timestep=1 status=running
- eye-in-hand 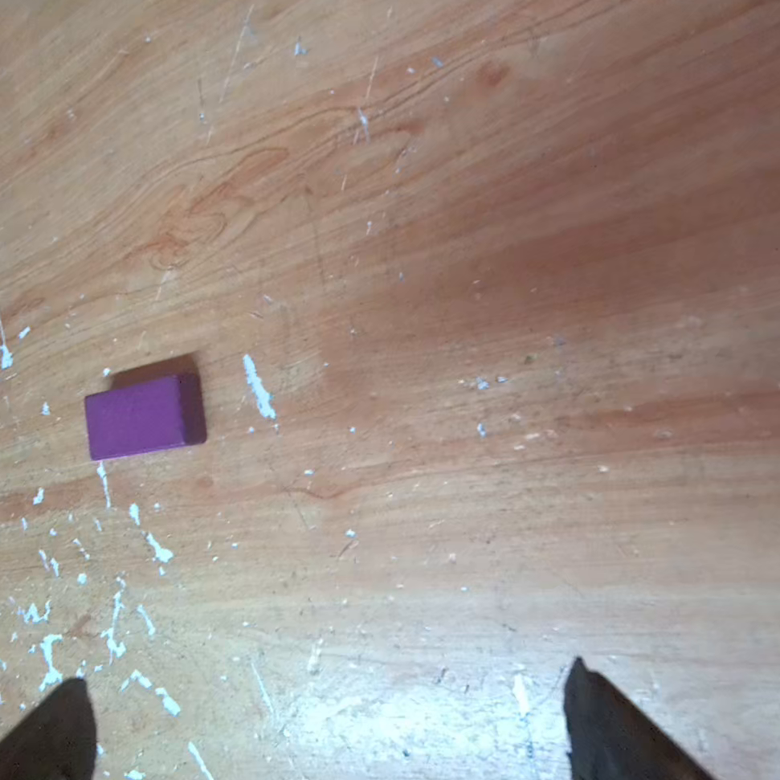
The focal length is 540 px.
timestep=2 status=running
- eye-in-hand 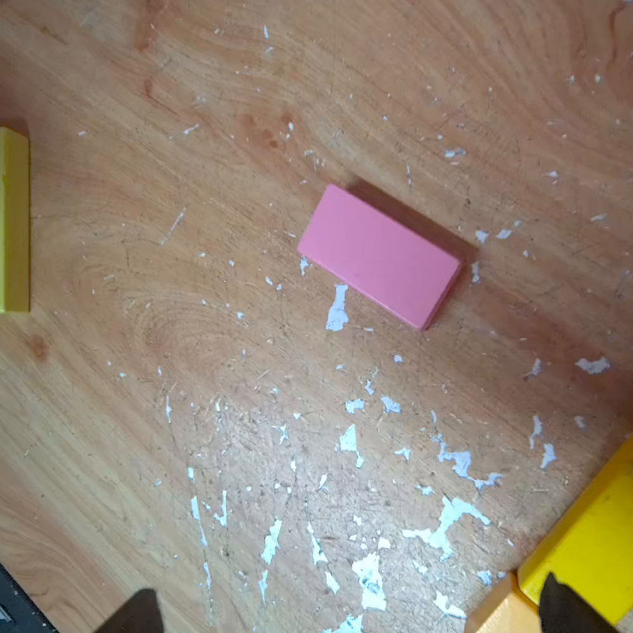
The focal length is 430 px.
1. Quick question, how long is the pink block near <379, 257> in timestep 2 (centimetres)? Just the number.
6.0
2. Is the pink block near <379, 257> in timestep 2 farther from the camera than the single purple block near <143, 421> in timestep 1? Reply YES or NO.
NO.
